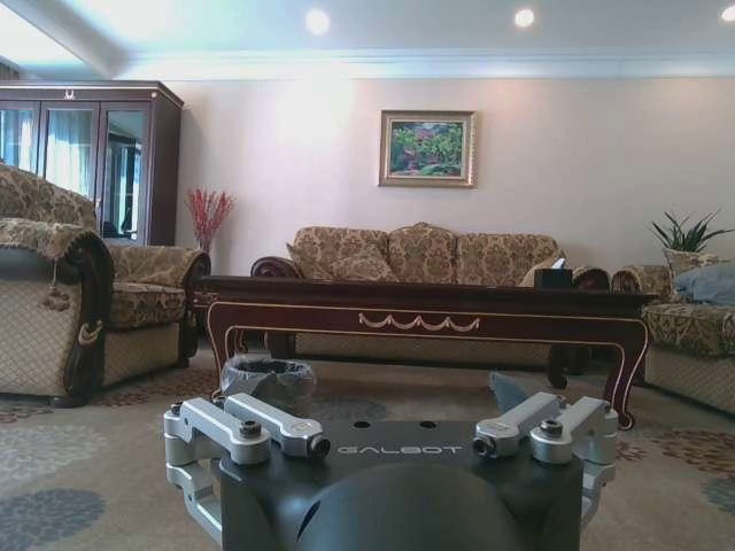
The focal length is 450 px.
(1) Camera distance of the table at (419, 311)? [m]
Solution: 1.71m
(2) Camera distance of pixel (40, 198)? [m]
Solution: 2.20m
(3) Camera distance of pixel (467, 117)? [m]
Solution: 3.77m
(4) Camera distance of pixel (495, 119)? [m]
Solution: 3.76m
